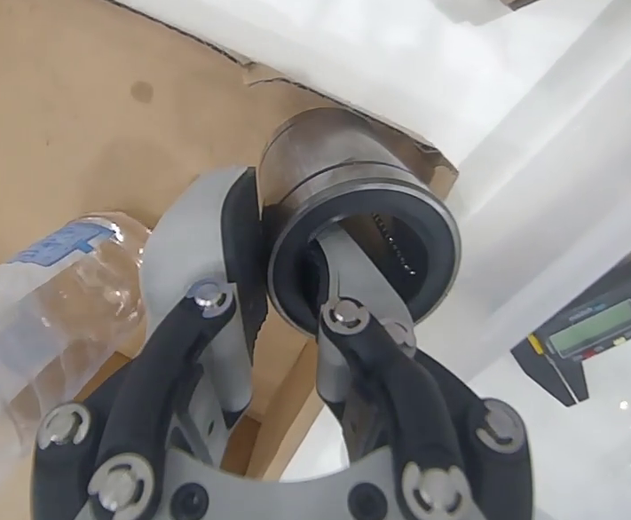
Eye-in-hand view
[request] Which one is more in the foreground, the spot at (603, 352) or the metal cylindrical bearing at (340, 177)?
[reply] the metal cylindrical bearing at (340, 177)
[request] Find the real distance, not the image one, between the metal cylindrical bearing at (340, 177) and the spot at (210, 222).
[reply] 3.6 centimeters
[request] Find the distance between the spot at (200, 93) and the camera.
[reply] 20.2 centimeters
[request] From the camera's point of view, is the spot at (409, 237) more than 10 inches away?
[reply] nope
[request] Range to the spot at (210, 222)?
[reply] 10.5 centimeters
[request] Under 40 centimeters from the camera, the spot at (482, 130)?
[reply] yep
